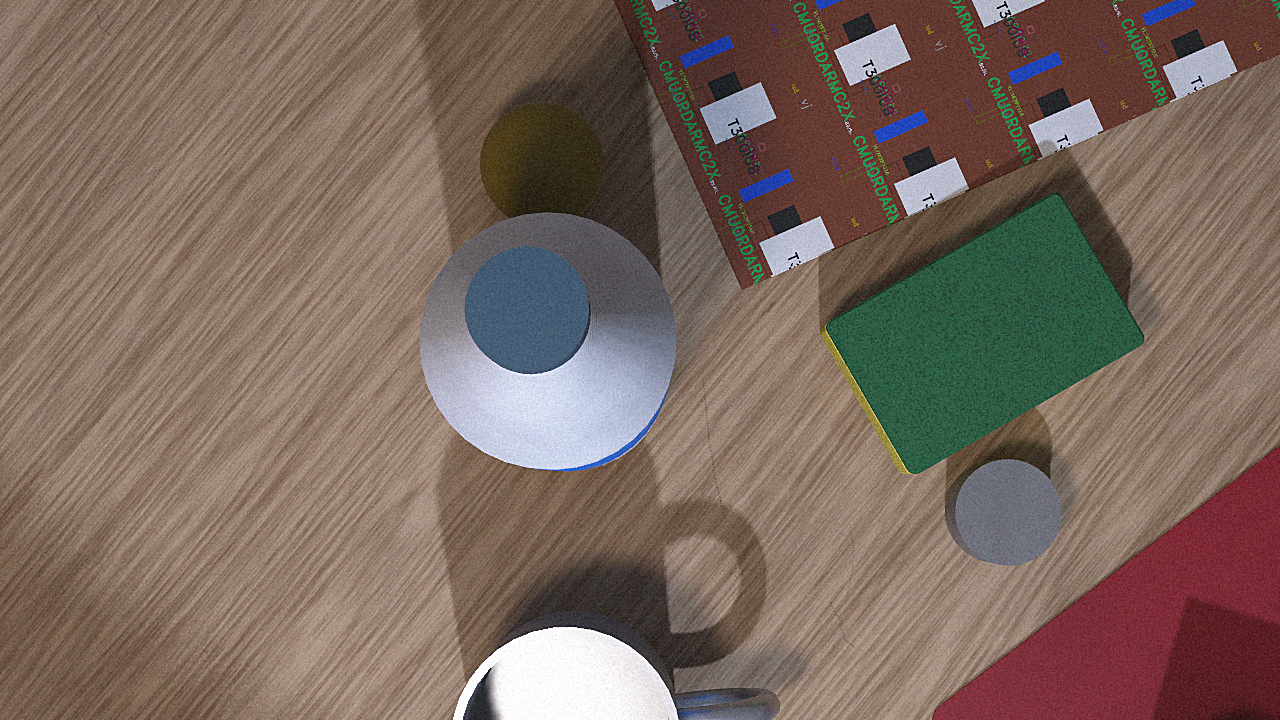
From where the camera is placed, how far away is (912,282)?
30.51 inches

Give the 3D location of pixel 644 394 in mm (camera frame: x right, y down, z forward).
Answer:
(1, 10, 608)

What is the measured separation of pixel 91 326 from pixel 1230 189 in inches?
17.38

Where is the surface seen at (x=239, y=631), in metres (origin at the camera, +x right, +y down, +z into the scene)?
(-0.153, 0.103, 0.801)

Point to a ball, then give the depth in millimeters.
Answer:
(542, 161), 764 millimeters

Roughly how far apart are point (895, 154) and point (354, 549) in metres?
0.26

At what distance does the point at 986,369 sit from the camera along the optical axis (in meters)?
0.77

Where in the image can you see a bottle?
[549, 342]

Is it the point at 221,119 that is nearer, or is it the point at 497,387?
the point at 497,387

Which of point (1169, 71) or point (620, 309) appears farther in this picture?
point (1169, 71)

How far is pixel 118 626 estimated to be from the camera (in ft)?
2.63

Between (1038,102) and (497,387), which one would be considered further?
(1038,102)

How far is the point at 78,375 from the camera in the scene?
807mm

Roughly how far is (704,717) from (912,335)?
0.532 ft

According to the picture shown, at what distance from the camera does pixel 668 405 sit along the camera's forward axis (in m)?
0.81

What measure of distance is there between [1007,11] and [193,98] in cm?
31.5

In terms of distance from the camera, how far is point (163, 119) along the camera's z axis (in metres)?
0.81

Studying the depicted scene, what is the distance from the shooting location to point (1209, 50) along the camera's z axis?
80.3cm

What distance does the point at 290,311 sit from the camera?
808 millimetres
